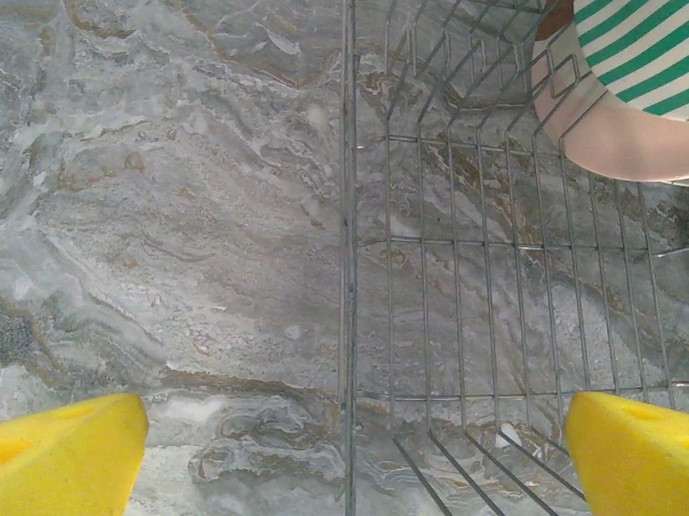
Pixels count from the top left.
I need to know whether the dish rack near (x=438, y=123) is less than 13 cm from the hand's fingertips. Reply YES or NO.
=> NO.
